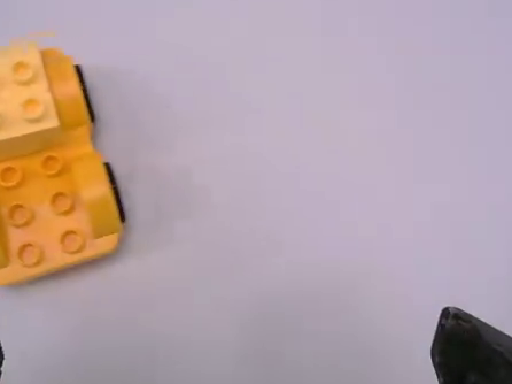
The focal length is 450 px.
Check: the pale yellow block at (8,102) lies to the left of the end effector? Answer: Yep
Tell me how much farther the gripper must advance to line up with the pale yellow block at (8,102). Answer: 3.6 in
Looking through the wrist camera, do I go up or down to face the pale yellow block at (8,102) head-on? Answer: Up
